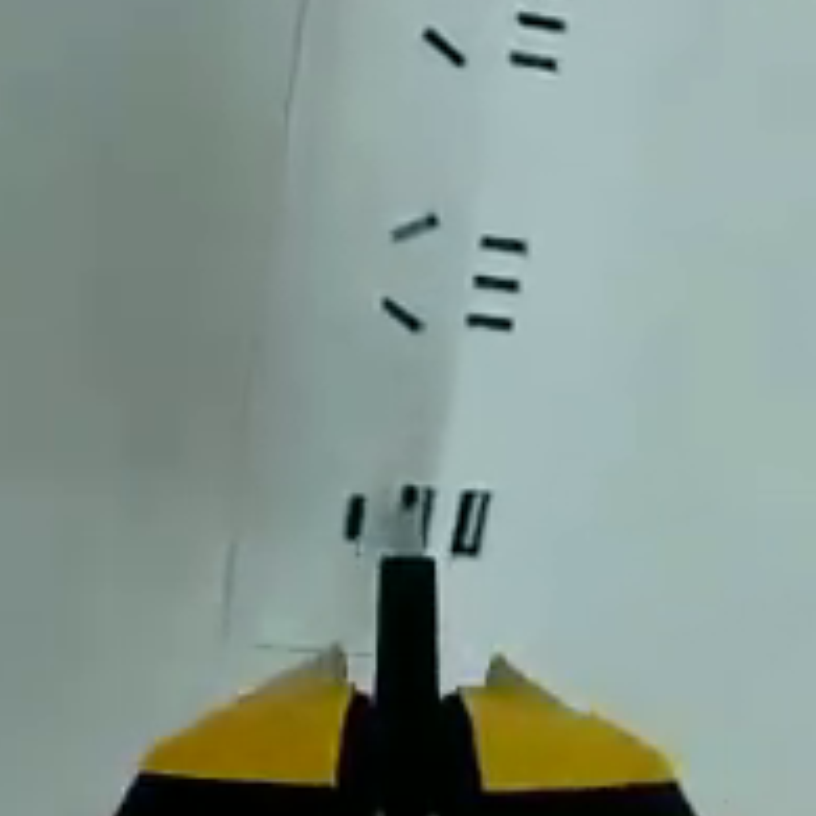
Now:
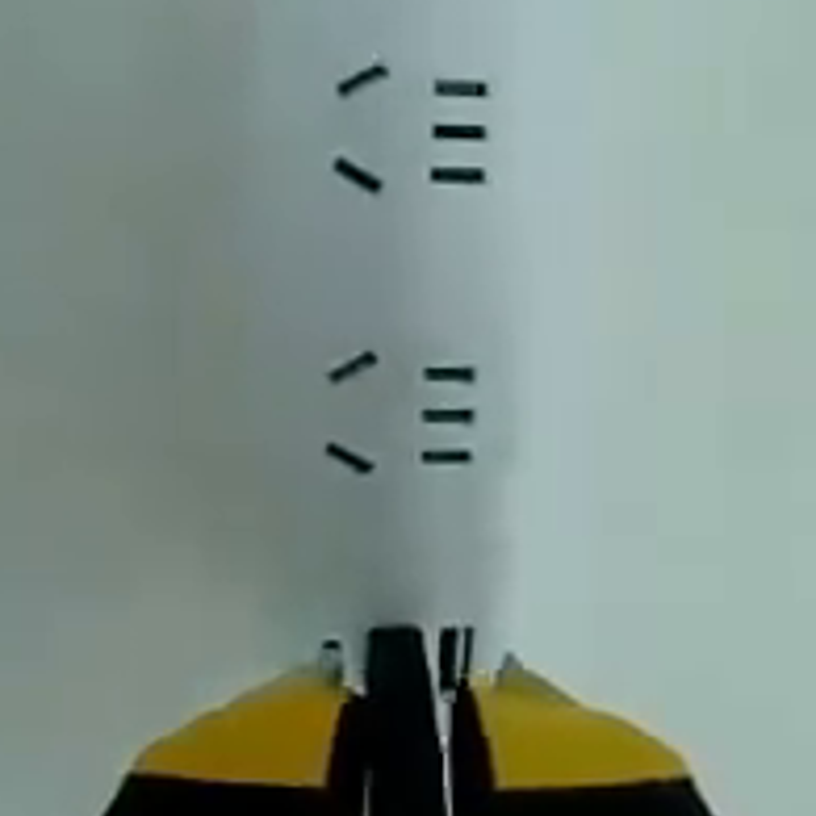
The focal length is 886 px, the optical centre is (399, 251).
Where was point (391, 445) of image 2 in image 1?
[441, 306]
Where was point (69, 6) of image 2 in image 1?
out of view
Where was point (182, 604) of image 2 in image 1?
[215, 451]
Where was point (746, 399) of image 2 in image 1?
[757, 307]
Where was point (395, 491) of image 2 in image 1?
[438, 352]
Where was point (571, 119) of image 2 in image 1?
[639, 27]
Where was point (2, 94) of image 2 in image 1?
out of view
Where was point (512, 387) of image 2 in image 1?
[557, 265]
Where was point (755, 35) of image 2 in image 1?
out of view
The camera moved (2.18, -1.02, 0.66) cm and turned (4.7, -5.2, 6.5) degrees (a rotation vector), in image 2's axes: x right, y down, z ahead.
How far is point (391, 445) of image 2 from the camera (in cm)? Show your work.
In image 1: (441, 306)
Lens distortion: small
Without the rotation = (441, 306) rotated by (-4.7, 5.2, -6.5) degrees = (533, 370)
Shift in x = 533 - 391 = 142 px
Pixels from centre = 533 - 399 = 134 px
Depth = (focal length * move right - pixels from centre * move ahead) / shift = (886 * 2.18 - 134 * 0.66) / 142 = (1931.48 - 88.44) / 142 = 1843.04 / 142 = 13.0 cm
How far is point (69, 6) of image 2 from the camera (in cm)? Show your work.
In image 1: out of view, so can't triangulate
Depth by eye ≈ 12.2 cm
